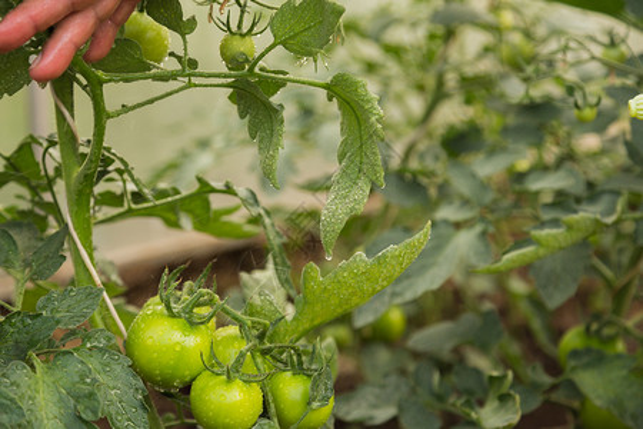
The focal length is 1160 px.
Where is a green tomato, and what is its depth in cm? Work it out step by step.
Location: (166, 346)
Edges: (135, 318), (197, 375)
Apparent span = sqrt((197 - 135)^2 + (375 - 318)^2) = 84 px
Actual span: about 4.6 cm
Distance from the camera = focal length * actual span / apparent span = 1160 * 4.6 / 84 = 63.5 cm
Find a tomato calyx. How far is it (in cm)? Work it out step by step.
Location: (189, 298)
Edges: (159, 282), (217, 312)
Apparent span = sqrt((217 - 159)^2 + (312 - 282)^2) = 65 px
Actual span: about 3.6 cm
Distance from the camera = focal length * actual span / apparent span = 1160 * 3.6 / 65 = 64.2 cm
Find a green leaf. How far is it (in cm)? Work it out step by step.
Location: (353, 155)
Edges: (329, 253), (362, 80)
Apparent span = sqrt((362 - 329)^2 + (253 - 80)^2) = 176 px
Actual span: about 9.6 cm
Distance from the camera = focal length * actual span / apparent span = 1160 * 9.6 / 176 = 63.3 cm
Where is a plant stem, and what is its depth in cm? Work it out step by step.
Location: (72, 172)
Edges: (62, 76), (85, 283)
Apparent span = sqrt((85 - 62)^2 + (283 - 76)^2) = 208 px
Actual span: about 12.4 cm
Distance from the camera = focal length * actual span / apparent span = 1160 * 12.4 / 208 = 69.2 cm
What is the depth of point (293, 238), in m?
0.800
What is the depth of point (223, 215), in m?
0.881
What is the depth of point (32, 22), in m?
0.576
